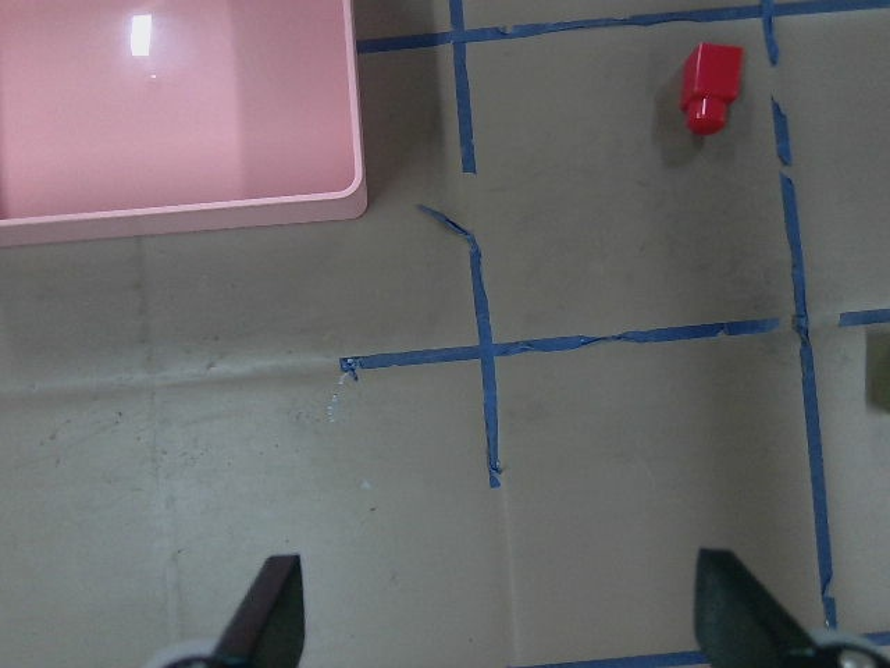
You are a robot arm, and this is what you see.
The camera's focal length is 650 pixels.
Operator question: is the red block on the right of the gripper? Write 1 for yes and 0 for no.
=> 1
Up-down offset from the TCP line to the red block, per the wrist camera?
=> Up by 21.0 centimeters
Let me know the depth of the red block.
=> Approx. 45.6 centimeters
